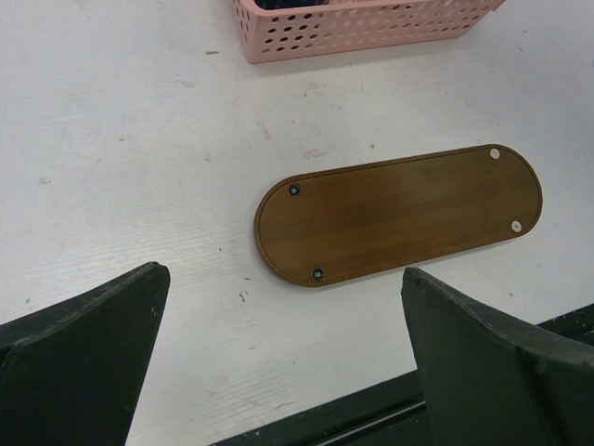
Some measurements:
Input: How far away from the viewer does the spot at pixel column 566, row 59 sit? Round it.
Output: About 51 cm from the camera.
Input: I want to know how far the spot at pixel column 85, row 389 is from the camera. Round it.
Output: That's 9 cm.
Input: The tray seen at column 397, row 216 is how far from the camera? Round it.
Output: Close to 38 cm.
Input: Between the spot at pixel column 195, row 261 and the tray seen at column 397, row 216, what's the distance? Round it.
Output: Best guess: 19 cm.
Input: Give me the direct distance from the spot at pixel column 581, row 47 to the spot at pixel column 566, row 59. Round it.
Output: approx 4 cm
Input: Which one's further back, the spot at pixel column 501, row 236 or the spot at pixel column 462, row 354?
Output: The spot at pixel column 501, row 236.
